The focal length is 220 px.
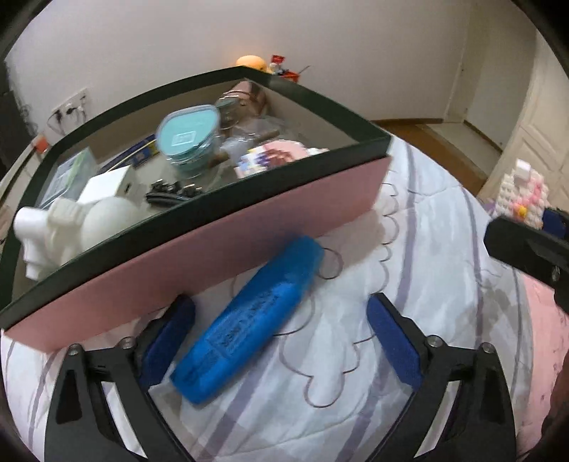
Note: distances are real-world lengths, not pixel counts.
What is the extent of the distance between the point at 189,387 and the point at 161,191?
0.126m

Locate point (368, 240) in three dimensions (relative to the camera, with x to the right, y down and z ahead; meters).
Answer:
(0.056, 0.004, 0.131)

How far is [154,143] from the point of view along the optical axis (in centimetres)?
18.0

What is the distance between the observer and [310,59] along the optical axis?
103.4 cm

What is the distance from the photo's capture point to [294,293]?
101mm

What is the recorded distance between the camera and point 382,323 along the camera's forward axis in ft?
0.287

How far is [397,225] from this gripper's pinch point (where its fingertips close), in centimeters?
9.2

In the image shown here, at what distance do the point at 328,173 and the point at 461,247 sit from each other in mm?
125

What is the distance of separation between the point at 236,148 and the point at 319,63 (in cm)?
141.1

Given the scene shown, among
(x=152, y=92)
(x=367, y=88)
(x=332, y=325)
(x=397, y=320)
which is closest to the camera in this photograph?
(x=397, y=320)

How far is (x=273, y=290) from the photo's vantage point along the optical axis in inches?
3.92

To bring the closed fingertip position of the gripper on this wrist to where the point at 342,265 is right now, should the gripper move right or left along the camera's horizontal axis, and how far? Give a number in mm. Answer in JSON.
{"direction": "right", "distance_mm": 37}

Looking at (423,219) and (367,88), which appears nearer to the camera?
(423,219)

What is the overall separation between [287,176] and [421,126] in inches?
105.67

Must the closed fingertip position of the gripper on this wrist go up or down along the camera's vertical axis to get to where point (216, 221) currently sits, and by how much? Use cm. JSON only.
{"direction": "up", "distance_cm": 4.0}

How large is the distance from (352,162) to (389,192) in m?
0.075

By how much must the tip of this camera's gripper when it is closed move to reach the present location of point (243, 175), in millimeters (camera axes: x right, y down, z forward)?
(-22, -71, 1)

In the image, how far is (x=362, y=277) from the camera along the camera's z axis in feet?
0.384

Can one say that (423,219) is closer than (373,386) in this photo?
No

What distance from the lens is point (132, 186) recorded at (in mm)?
149

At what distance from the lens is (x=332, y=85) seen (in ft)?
4.057

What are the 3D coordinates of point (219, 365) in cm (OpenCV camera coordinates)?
(-2.6, 5.7, 8.0)

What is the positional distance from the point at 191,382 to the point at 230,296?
51 mm

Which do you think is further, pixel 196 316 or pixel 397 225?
pixel 397 225

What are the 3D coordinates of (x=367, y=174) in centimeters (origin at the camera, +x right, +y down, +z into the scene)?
(4.9, -3.3, 11.1)

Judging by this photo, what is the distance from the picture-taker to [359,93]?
4.468 ft

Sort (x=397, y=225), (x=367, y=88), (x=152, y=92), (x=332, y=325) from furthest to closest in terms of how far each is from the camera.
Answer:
(x=367, y=88) → (x=152, y=92) → (x=397, y=225) → (x=332, y=325)
